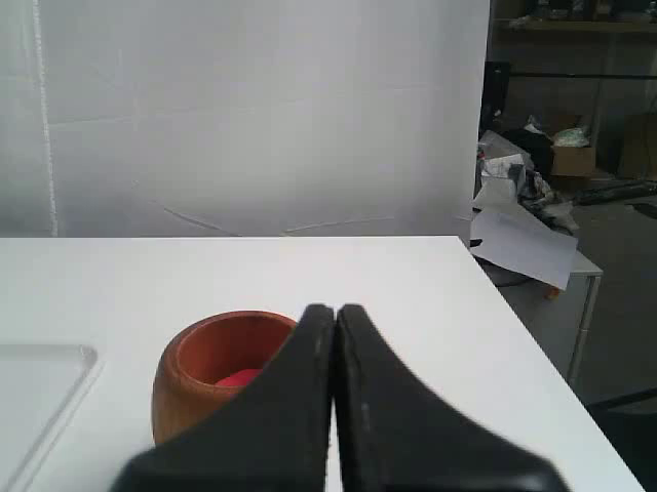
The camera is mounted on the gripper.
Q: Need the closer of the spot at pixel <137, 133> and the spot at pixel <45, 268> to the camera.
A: the spot at pixel <45, 268>
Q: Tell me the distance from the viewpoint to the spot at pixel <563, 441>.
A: approx. 381 mm
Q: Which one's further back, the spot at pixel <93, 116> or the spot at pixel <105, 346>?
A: the spot at pixel <93, 116>
